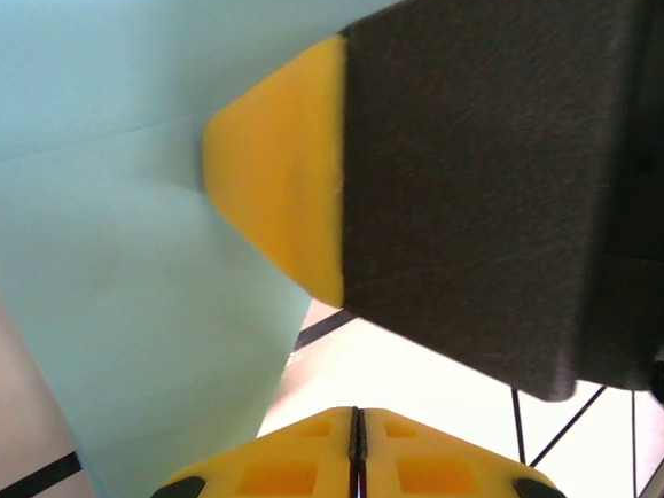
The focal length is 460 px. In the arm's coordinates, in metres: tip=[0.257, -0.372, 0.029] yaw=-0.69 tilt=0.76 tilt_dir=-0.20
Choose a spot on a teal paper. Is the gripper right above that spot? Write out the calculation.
Teal paper: at (159, 326)
Spot straight below the gripper: (306, 397)
Offset right in the picture ≈ -0.032 m
Offset up in the picture ≈ 0.023 m
Picture right, in the arm's axes = (cos(yaw), sin(yaw)) = (cos(-0.69), sin(-0.69)) = (0.771, -0.637)
Picture up, in the arm's axes = (-sin(yaw), cos(yaw)) = (0.637, 0.771)
Move = offset right × picture right + offset up × picture up = -0.032 × (0.771, -0.637) + 0.023 × (0.637, 0.771) = (-0.010, 0.038) m
Target = tip + move = (0.257, -0.372) + (-0.010, 0.038) = (0.247, -0.334) m
Distance to move = √((-0.010)² + 0.038²) = 0.039 m
Lined up (within 0.02 m)? 0.039 ≥ 0.02, so no
